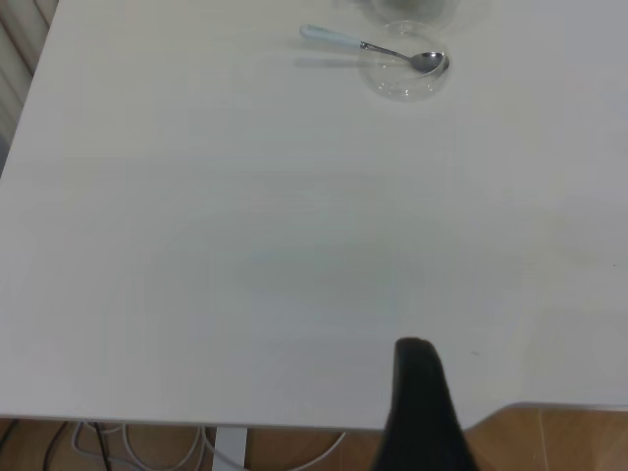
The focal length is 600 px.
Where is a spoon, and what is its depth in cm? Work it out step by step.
Pixel: (424, 63)
Edges: (302, 35), (448, 66)
Span in the image = sqrt((448 - 302)^2 + (66 - 35)^2) = 149 px
Physical span: about 14.8 cm
Depth = focal length * physical span / span in the image = 600 * 14.8 / 149 = 59.6 cm
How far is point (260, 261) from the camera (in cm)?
50.8
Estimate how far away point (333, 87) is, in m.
0.585
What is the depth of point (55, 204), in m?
0.532
